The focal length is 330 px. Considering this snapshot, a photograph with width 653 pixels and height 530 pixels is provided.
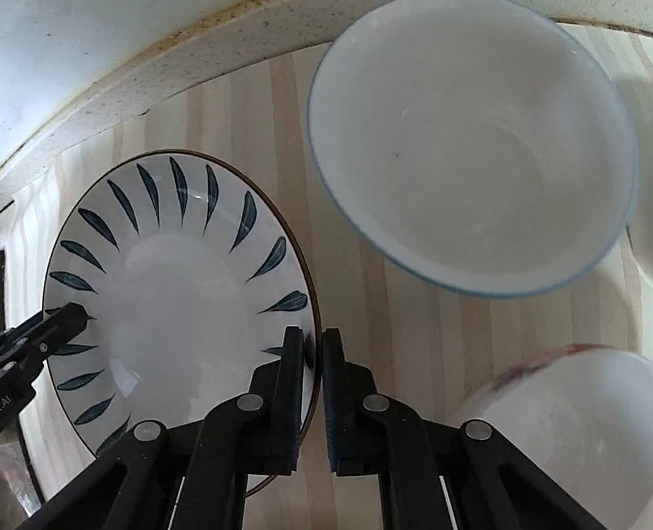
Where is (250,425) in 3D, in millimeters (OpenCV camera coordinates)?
(-17, 38, 70)

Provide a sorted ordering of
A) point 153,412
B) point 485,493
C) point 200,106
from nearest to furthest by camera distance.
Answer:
point 485,493, point 153,412, point 200,106

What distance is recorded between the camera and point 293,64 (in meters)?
0.164

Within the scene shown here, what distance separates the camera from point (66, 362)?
0.467 feet

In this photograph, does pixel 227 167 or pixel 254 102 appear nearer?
pixel 227 167

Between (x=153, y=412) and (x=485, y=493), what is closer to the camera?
(x=485, y=493)

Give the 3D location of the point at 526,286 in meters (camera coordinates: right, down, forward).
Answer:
(0.057, 0.007, 0.082)

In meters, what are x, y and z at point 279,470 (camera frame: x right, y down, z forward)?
(-0.010, 0.046, 0.064)

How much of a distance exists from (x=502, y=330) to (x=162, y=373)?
170mm

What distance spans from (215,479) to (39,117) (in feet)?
0.936

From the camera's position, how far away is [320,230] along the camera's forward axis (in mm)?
156

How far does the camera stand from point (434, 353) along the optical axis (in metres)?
0.140

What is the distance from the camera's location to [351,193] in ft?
0.337

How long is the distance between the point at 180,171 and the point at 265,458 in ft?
0.418

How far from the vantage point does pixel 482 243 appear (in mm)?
134

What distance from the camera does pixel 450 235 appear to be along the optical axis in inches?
5.41

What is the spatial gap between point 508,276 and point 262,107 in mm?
151

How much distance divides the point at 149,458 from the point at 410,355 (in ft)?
0.377

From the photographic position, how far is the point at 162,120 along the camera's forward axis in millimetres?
188

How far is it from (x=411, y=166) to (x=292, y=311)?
82 mm

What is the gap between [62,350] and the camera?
0.143m

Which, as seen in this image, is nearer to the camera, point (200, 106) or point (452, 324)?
point (452, 324)

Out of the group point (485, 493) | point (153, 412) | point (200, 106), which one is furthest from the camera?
point (200, 106)
